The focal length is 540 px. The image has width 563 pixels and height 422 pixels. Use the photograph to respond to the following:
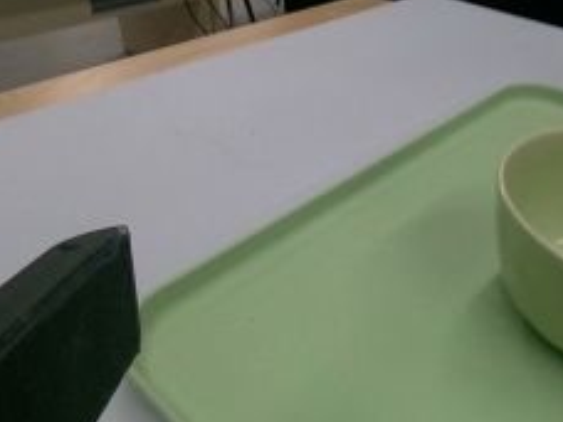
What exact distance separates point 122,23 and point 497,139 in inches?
75.46

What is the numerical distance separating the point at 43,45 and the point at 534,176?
2.16 metres

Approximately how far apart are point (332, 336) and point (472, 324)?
0.207ft

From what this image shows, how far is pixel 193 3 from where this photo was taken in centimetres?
157.9

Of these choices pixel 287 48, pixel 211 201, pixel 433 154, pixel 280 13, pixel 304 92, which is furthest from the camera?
pixel 280 13

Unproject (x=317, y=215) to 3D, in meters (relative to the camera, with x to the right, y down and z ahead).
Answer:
(0.020, 0.003, 0.290)

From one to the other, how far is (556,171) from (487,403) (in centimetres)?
11.7

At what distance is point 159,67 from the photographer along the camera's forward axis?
510 millimetres

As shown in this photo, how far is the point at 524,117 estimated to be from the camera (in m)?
0.39

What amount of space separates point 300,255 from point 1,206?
6.68 inches

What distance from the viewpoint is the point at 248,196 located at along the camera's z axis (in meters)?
0.32

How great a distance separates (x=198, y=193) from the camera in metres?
0.32

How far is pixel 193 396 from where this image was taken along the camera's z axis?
205mm

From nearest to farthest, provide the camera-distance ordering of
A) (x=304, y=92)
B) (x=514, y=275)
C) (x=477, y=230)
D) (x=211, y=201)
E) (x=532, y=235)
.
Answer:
(x=532, y=235) → (x=514, y=275) → (x=477, y=230) → (x=211, y=201) → (x=304, y=92)

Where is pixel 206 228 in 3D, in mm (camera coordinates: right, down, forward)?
(-39, 9, 291)

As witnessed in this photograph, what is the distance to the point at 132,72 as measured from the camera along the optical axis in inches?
19.71

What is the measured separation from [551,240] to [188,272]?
17.7 cm

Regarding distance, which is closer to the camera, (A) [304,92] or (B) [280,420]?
(B) [280,420]

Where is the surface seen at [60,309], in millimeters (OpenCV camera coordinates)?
(-28, 13, 72)

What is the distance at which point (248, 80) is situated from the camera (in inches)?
17.49

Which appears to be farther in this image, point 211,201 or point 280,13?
point 280,13

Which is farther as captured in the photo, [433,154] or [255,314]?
[433,154]

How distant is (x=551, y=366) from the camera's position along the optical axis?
0.694ft
